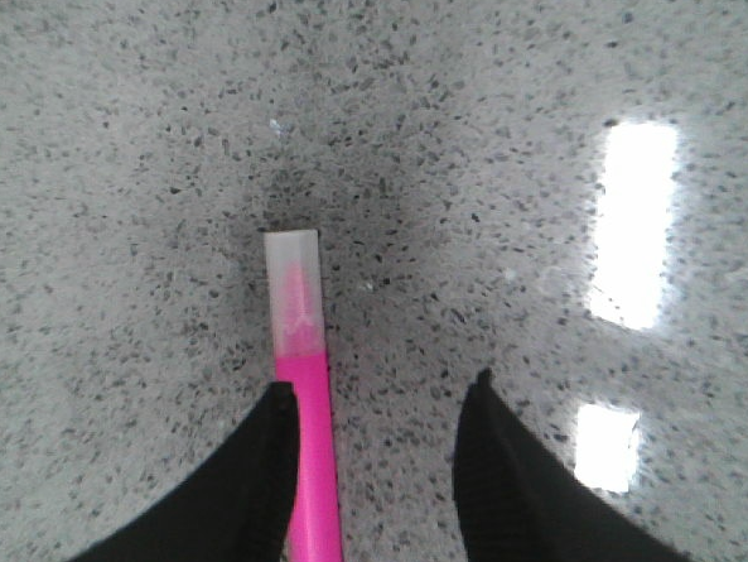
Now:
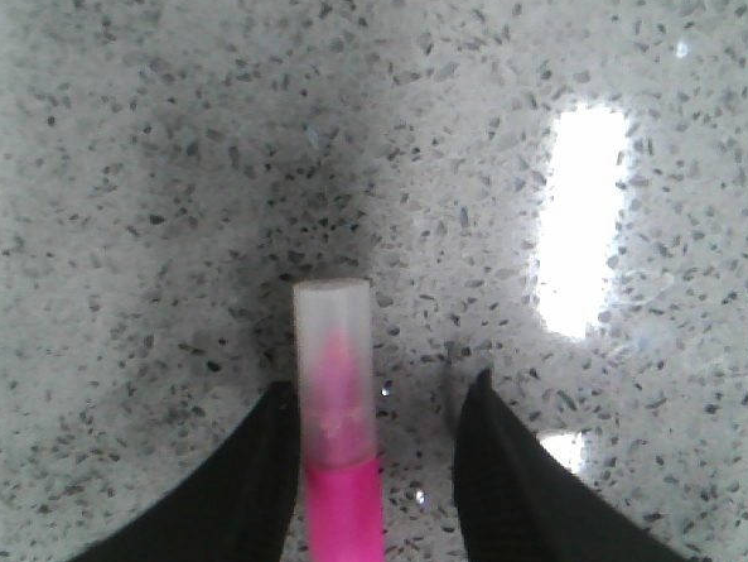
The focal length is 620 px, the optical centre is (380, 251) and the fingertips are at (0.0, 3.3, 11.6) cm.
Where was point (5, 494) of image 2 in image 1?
[73, 386]
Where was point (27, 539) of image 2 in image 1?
[87, 419]
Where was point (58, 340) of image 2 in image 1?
[110, 276]
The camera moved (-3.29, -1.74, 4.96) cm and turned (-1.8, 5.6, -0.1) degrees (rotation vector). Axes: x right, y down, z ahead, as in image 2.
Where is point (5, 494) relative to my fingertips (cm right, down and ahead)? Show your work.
Match in image 1: (73, 386)
Lens distortion: small
With the camera's turn undone = (73, 386) rotated by (1.8, -5.6, 0.1) degrees = (-4, 372)
Parallax in y = 372 - 494 = -122 px
Pixels from centre = 372 - 251 = 121 px
Depth = (focal length * move down - pixels from centre * move ahead) / parallax = (620 * (-1.74) - 121 * 4.96) / (-122) = (-1078.8 - 600.16) / (-122) = -1678.96 / (-122) = 13.8 cm
Right of the camera ~ -8.2 cm
Down from the camera ~ 5.3 cm
From the fingertips = (right, down, depth) - fingertips = (-8.2, 5.3, 13.8) - (0.0, 3.3, 11.6) = (-8.2, 2.0, 2.2) cm
Is that point where the fingertips would close? no
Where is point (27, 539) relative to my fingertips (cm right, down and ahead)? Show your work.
Match in image 1: (87, 419)
Lens distortion: small
With the camera's turn undone = (87, 419) rotated by (1.8, -5.6, 0.1) degrees = (12, 406)
Parallax in y = 406 - 539 = -133 px
Pixels from centre = 406 - 251 = 155 px
Depth = (focal length * move down - pixels from centre * move ahead) / parallax = (620 * (-1.74) - 155 * 4.96) / (-133) = (-1078.8 - 768.8) / (-133) = -1847.6 / (-133) = 13.9 cm
Right of the camera = (x - centre x) * depth / focal length = (27 - 380) * 13.9 / 620 = -7.9 cm
Down from the camera = (y - centre y) * depth / focal length = (539 - 251) * 13.9 / 620 = 6.5 cm
From the fingertips = (right, down, depth) - fingertips = (-7.9, 6.5, 13.9) - (0.0, 3.3, 11.6) = (-7.9, 3.2, 2.3) cm
Is that point where the fingertips would close? no
